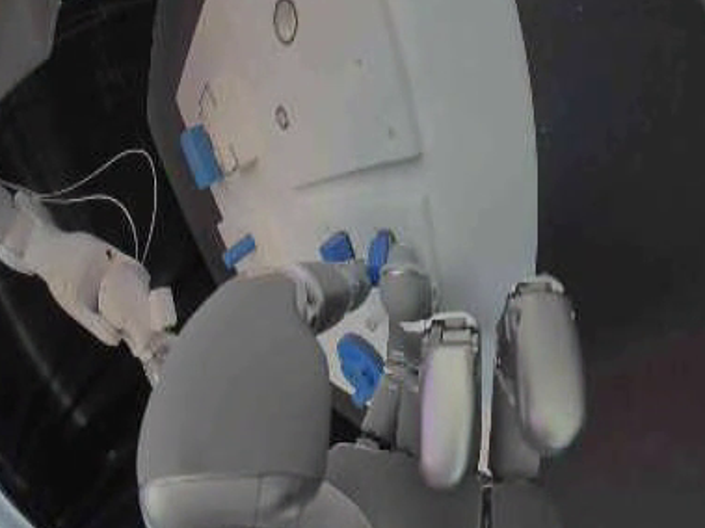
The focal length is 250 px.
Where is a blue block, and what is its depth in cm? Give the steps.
Location: (196, 144)
Edges: (191, 129), (210, 184)
Size in pixels = sqrt((210 - 191)^2 + (184 - 129)^2) = 58 px
Real size ≈ 5.8 cm
Depth = focal length * real size / size in pixels = 250 * 5.8 / 58 = 25.0 cm
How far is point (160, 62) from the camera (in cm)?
25.8
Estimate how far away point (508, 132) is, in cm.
7.7
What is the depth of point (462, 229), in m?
0.112
